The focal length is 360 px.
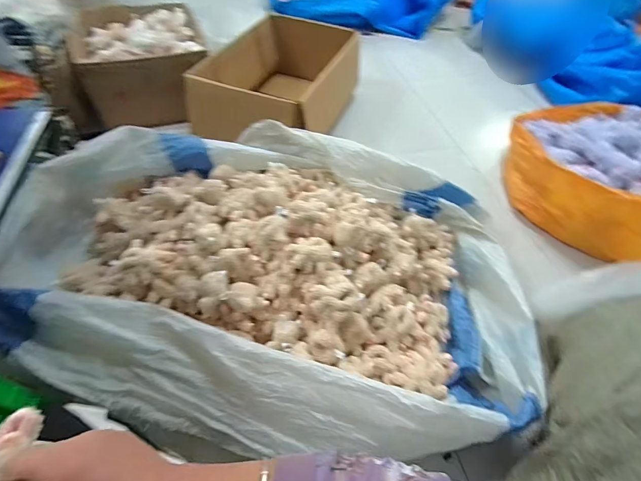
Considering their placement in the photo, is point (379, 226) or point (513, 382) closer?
point (513, 382)

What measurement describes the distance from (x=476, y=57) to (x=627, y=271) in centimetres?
169.1

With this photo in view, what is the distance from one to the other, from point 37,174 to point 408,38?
2.150 m

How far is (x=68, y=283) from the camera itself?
986 mm

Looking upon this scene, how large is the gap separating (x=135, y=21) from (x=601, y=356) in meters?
2.088

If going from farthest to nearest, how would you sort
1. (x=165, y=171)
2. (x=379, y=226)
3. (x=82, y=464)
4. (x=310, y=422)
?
1. (x=165, y=171)
2. (x=379, y=226)
3. (x=310, y=422)
4. (x=82, y=464)

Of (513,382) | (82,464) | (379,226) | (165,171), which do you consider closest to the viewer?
(82,464)

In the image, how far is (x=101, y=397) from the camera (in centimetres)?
77.4

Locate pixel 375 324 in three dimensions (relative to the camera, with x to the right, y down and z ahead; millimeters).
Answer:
(143, 219, 921)

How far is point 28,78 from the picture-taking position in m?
1.035

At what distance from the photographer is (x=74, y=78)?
144.0cm

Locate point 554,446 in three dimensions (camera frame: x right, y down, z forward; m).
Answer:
(0.447, 0.393, 0.672)

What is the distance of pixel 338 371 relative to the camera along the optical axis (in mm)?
737

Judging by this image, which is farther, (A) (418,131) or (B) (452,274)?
(A) (418,131)

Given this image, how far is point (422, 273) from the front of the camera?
3.363 feet

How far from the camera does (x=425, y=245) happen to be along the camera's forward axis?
1.121 meters

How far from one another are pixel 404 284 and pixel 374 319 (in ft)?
0.618

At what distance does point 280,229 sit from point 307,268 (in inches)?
4.98

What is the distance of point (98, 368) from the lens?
0.794m

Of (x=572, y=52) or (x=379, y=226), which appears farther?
(x=572, y=52)

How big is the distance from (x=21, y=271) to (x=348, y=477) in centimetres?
99.1

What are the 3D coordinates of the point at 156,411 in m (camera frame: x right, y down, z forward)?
(-0.356, 0.373, 0.783)

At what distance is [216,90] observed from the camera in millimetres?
1325
